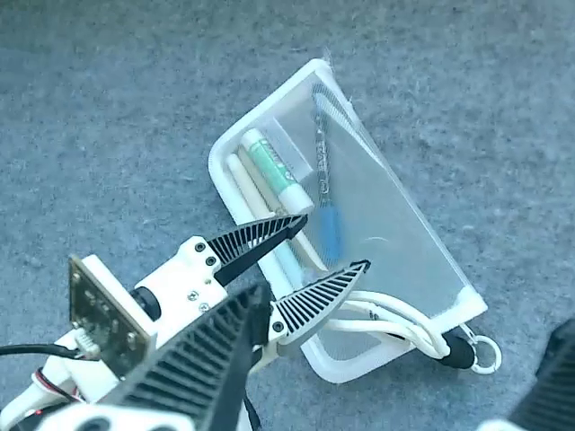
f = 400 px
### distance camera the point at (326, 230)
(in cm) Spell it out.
thirty-one centimetres

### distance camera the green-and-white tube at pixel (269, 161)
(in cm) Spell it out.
thirty-four centimetres

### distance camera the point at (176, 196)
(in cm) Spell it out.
thirty-seven centimetres

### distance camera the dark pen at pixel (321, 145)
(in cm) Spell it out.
thirty-two centimetres

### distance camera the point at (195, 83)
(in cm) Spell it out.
thirty-eight centimetres

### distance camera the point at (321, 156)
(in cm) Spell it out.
thirty-two centimetres

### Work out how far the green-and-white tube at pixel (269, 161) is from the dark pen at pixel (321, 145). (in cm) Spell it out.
five centimetres

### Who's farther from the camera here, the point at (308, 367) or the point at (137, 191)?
the point at (137, 191)

